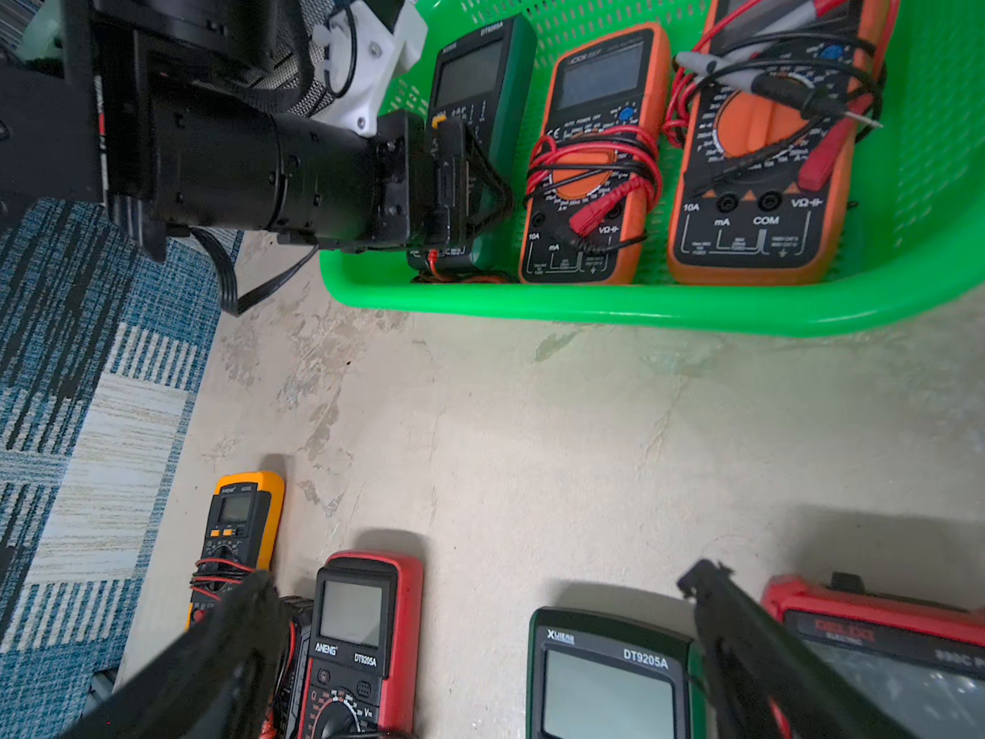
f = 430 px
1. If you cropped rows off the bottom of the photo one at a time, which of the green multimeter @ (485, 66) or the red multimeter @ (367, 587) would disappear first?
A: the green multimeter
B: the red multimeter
B
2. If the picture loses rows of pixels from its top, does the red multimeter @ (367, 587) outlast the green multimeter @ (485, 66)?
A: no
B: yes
B
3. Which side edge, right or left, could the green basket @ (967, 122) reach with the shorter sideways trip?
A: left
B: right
B
